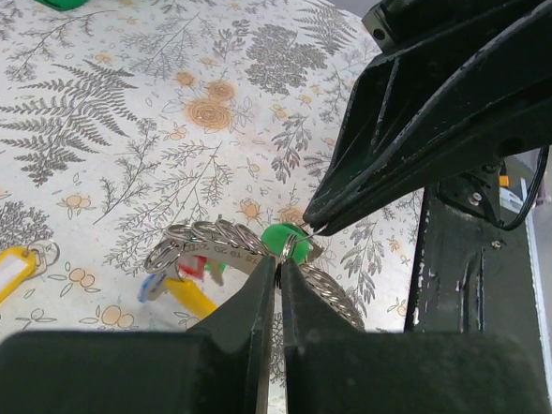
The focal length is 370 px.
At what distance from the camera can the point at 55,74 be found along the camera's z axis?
33.9 cm

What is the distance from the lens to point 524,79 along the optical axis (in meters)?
0.111

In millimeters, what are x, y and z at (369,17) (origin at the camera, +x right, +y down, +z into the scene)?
(42, -85, 164)

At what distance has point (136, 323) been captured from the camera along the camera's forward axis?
23.1 cm

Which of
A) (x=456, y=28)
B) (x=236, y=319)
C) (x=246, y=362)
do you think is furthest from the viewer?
(x=456, y=28)

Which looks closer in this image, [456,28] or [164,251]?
[456,28]

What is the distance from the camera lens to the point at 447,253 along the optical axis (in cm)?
33.8

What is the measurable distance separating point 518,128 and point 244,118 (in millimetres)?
285

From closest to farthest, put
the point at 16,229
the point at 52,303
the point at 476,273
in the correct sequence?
the point at 52,303 → the point at 16,229 → the point at 476,273

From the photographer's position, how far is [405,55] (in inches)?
5.87

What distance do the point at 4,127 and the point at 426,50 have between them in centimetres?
31.0

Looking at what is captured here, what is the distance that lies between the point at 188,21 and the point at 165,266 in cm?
38.1

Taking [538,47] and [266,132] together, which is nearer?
[538,47]

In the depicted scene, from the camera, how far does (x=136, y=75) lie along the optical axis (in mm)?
368

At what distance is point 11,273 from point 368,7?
635mm

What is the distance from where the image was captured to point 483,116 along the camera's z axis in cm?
12.5

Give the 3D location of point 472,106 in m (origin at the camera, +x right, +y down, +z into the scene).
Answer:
(0.066, -0.034, 0.121)

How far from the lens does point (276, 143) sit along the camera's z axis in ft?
1.198

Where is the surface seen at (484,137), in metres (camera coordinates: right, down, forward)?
(0.073, -0.024, 0.126)

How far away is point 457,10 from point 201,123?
0.859 feet

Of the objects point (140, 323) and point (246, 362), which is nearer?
point (246, 362)

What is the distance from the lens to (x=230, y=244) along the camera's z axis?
15.7 cm

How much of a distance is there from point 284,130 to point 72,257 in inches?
8.97
